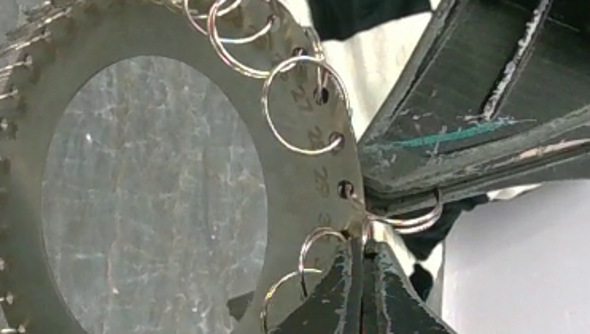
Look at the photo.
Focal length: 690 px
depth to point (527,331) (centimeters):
81.6
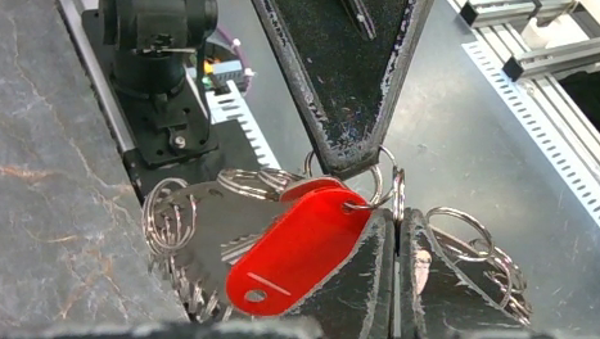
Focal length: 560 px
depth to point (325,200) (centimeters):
14.6
